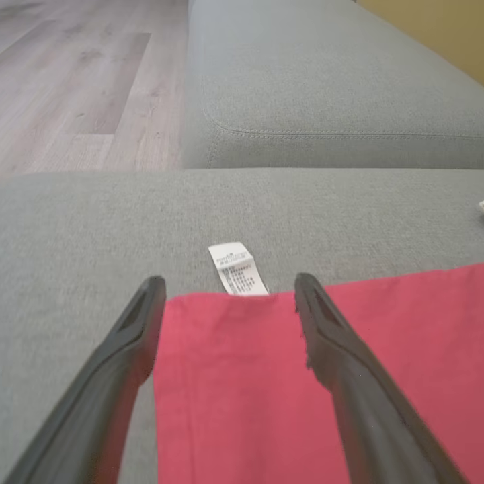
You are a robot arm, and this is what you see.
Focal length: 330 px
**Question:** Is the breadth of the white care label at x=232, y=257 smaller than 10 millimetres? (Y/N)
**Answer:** N

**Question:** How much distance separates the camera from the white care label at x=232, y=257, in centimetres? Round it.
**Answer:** 24

